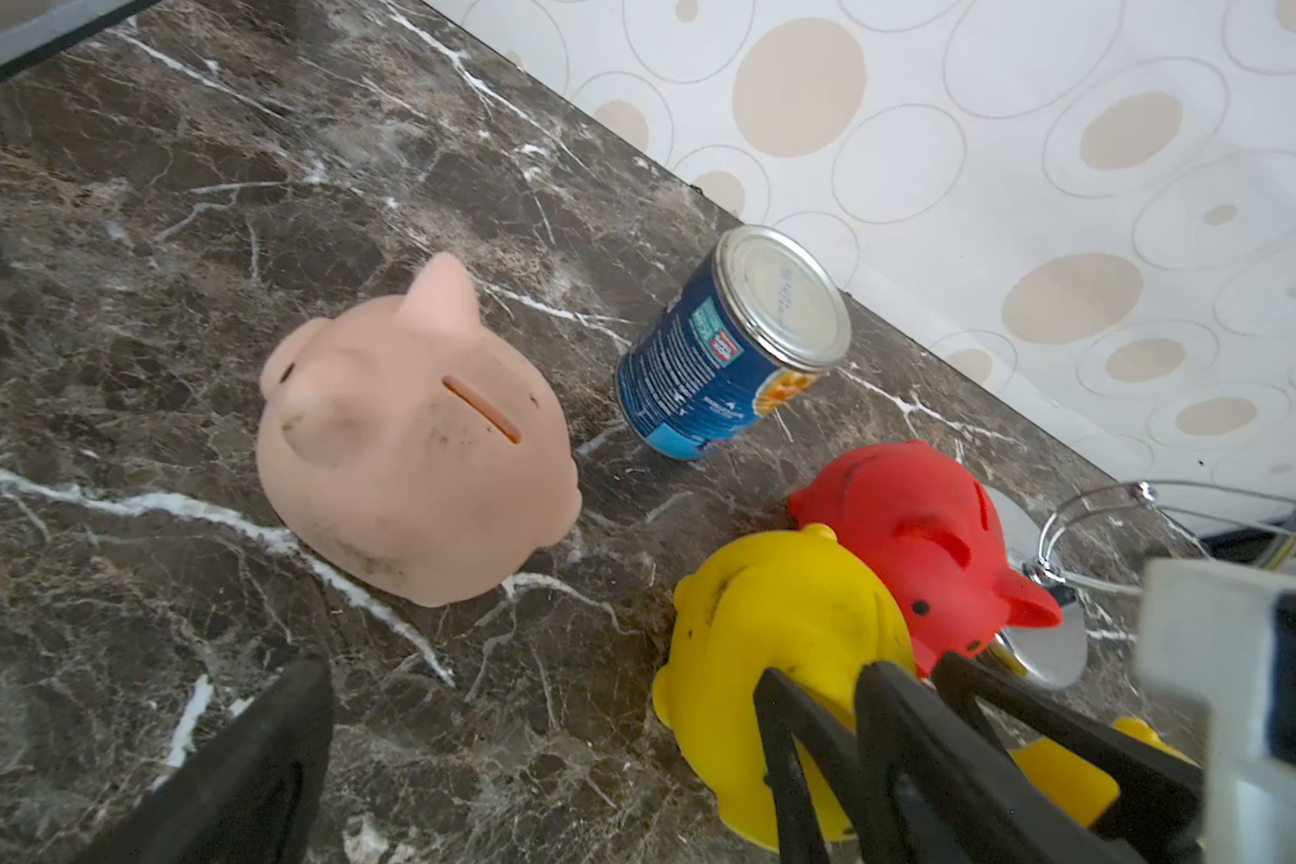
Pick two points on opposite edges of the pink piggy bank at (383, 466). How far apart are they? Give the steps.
Physical size ≈ 9.7 cm
Edges: (293, 531), (529, 362)
Apparent size = sqrt((529 - 293)^2 + (531 - 362)^2) = 290 px
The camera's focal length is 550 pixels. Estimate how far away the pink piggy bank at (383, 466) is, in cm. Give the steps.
Depth = focal length * physical size / apparent size = 550 * 9.7 / 290 = 18.4 cm
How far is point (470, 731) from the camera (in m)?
0.227
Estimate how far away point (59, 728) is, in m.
0.177
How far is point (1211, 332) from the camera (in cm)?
51.7
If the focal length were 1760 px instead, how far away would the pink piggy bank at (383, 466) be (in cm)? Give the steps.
Depth = focal length * physical size / apparent size = 1760 * 9.7 / 290 = 58.9 cm
